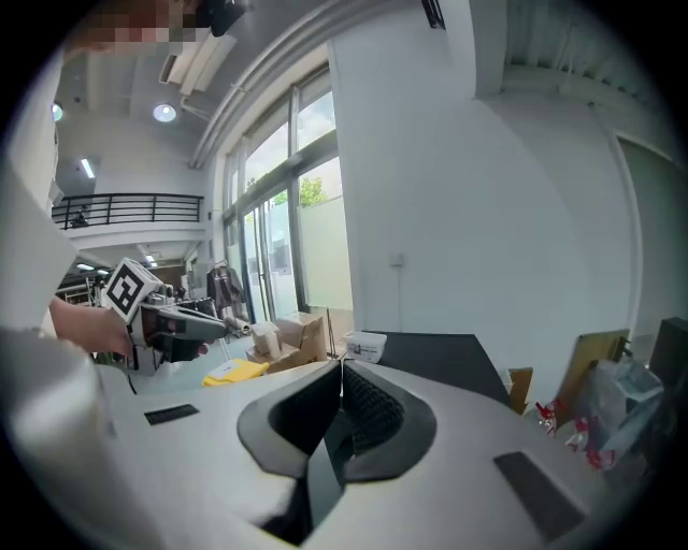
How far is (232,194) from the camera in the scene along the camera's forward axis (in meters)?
3.18

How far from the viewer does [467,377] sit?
40.3 cm

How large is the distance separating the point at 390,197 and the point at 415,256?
1.509 ft

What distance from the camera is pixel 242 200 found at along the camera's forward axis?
2781 mm

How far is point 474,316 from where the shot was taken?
2.830 feet

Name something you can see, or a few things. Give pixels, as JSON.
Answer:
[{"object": "machine", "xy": [185, 329]}]

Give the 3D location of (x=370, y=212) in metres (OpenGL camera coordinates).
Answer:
(0.209, 0.499, -1.166)

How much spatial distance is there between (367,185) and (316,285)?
1.29 m

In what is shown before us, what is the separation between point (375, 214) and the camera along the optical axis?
114.7 cm

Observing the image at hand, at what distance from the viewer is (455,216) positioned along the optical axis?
2.835ft

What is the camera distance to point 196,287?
137.89 inches

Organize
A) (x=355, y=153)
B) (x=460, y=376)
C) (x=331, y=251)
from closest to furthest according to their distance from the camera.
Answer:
(x=460, y=376), (x=355, y=153), (x=331, y=251)

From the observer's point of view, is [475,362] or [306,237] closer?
[475,362]

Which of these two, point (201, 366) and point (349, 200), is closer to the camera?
point (349, 200)

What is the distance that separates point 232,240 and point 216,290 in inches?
52.77

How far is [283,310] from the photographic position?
2.51 metres

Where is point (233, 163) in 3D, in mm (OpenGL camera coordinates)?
(-2721, 2862, -3106)

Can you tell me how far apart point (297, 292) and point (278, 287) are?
0.49 metres
